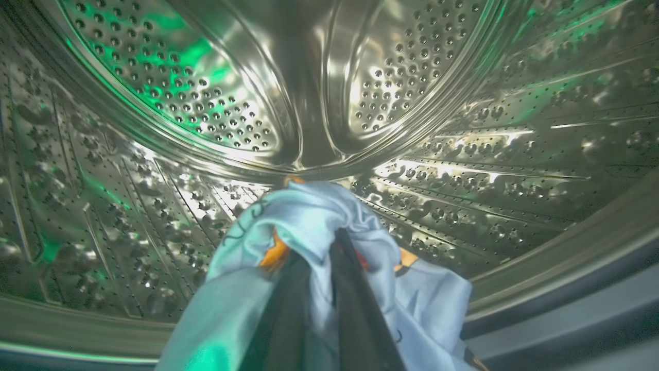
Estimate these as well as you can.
depth of pixel (578, 41) (millimetres): 214
spatial distance pixel (499, 290) to pixel (559, 240) (millimetres): 42
measured depth of pixel (425, 179) (millimetres): 324
farthest of pixel (452, 154) and pixel (316, 163): pixel (316, 163)
pixel (447, 95) depth from viewpoint (millimetres): 324
distance from camera to pixel (559, 240) (millimetres): 130
pixel (499, 290) range from camera (millimetres): 133
dist pixel (447, 95) to pixel (452, 154) (millimetres): 80
